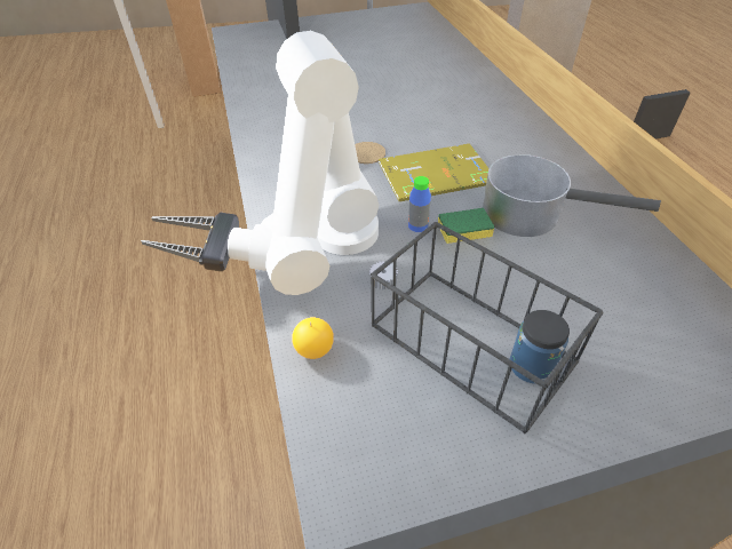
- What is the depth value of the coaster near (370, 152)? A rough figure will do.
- 1308 mm
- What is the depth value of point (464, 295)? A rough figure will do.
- 962 mm
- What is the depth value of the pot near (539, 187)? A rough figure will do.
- 1163 mm
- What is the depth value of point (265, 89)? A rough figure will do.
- 1566 mm
